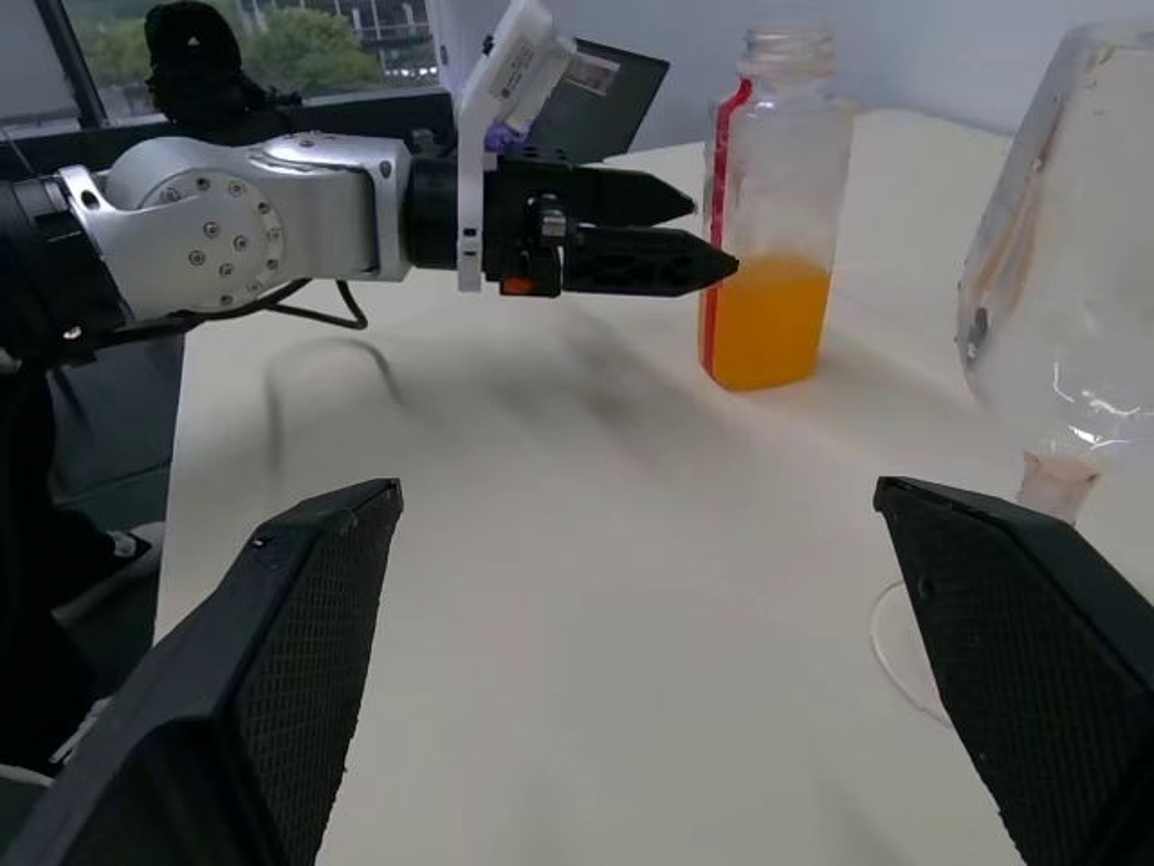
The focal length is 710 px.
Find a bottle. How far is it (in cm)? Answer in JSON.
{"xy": [776, 235], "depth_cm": 30.4}
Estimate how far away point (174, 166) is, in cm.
26.5
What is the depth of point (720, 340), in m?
0.335
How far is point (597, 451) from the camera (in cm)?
31.4
